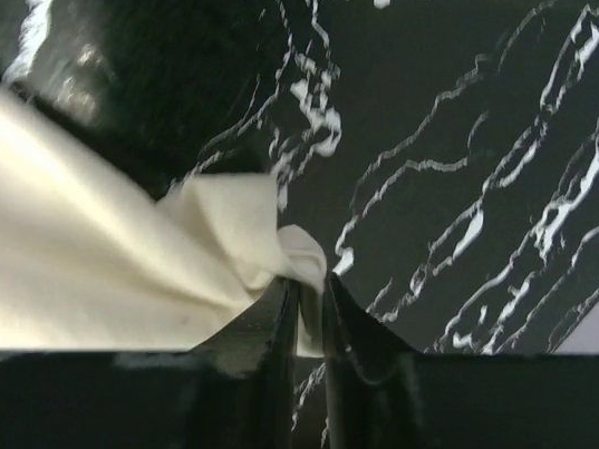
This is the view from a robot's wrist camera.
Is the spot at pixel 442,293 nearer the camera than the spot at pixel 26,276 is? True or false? false
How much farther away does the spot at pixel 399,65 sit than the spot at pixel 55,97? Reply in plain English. My estimate is 0.032 metres.
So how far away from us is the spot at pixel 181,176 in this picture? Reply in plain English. Somewhere near 0.161 metres.
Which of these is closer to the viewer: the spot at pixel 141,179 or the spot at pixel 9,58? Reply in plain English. That would be the spot at pixel 9,58.
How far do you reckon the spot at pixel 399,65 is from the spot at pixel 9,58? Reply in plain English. I'd say 0.131 metres.
